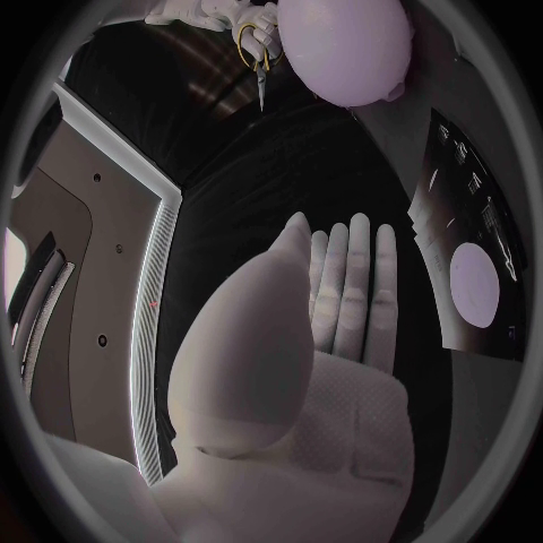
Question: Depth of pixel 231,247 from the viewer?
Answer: Roughly 34.7 in.

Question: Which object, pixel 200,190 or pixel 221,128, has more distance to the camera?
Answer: Pixel 200,190.

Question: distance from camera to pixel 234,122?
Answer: Roughly 43.3 in.

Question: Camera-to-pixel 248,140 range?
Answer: Roughly 45.6 in.

